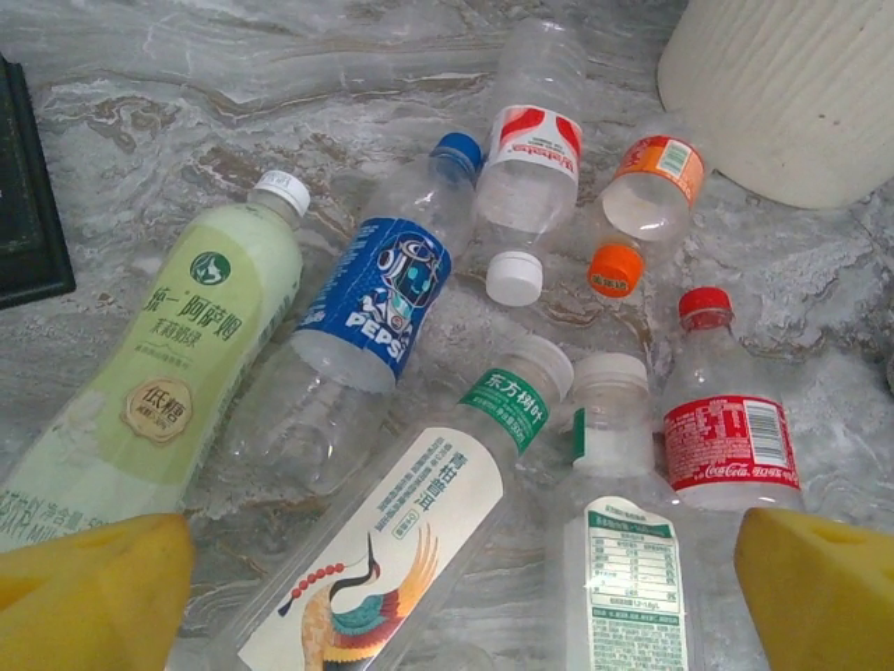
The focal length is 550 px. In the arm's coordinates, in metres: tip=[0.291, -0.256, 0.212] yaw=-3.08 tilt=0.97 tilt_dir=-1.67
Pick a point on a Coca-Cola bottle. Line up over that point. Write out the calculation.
Coca-Cola bottle: at (728, 441)
Going straight down, the gripper lands at: (382, 594)
Gap right in the image ≈ 0.169 m
Gap up in the image ≈ 0.072 m
Image right, in the arm's axes = (cos(yaw), sin(yaw)) = (cos(-3.08), sin(-3.08)) = (-0.998, -0.062)
Image up, in the arm's axes = (-sin(yaw), cos(yaw)) = (0.062, -0.998)
Move = gap right * image right + gap up * image up = 0.169 * (-0.998, -0.062) + 0.072 * (0.062, -0.998) = (-0.164, -0.082) m
Goal = tip + move = (0.291, -0.256) + (-0.164, -0.082) = (0.127, -0.338) m
Length of the move = sqrt((-0.164)^2 + (-0.082)^2) = 0.183 m
Lined up to begin with (within 0.02 m)? 0.183 >= 0.02, so no
